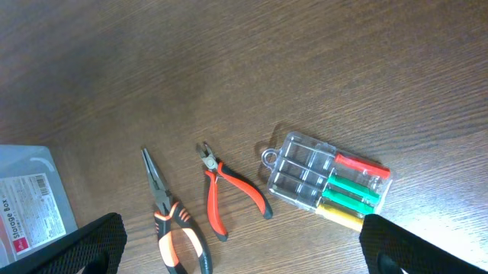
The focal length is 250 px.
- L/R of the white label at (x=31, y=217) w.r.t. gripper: Left
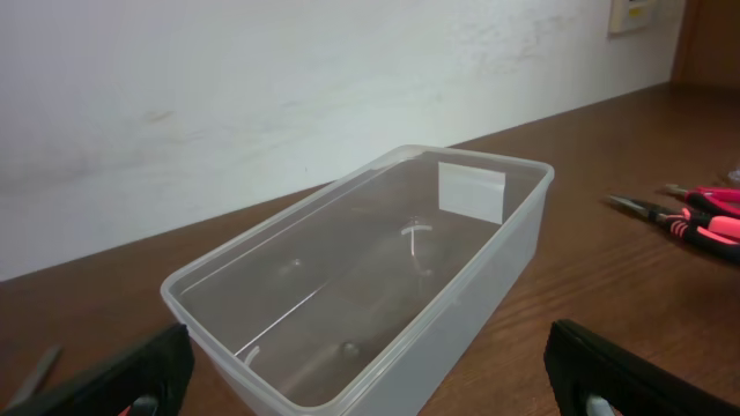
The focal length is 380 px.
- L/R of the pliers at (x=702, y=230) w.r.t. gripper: Right
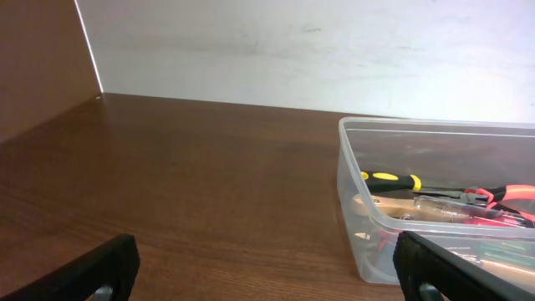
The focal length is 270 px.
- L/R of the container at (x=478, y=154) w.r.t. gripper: Right
